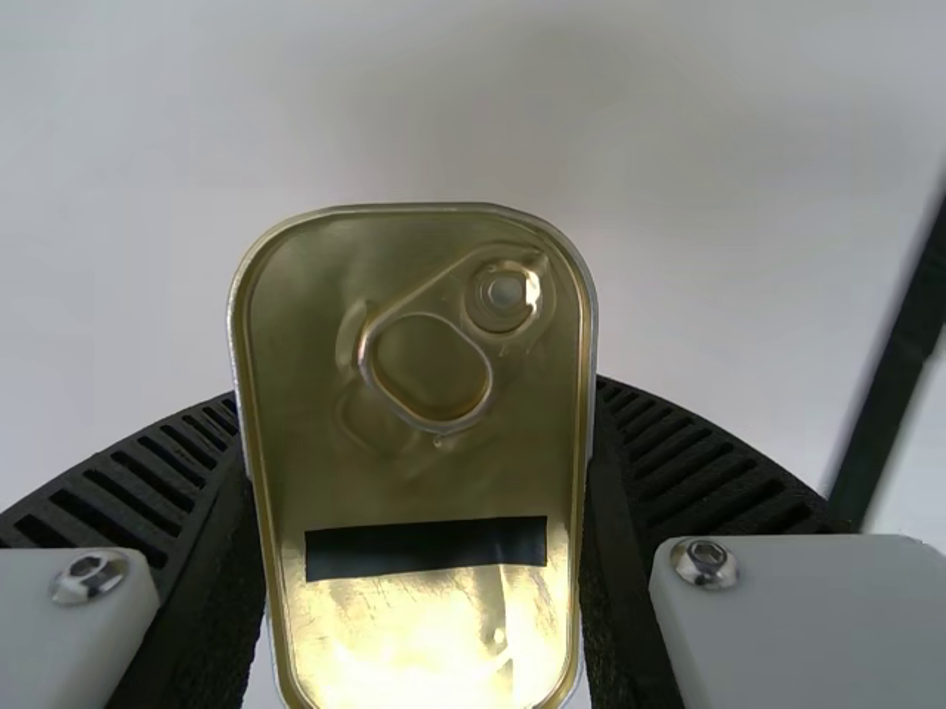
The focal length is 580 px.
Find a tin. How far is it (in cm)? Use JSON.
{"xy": [422, 460], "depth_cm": 8.9}
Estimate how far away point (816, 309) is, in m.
0.20
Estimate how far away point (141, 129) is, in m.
0.23
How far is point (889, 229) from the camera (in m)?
0.20
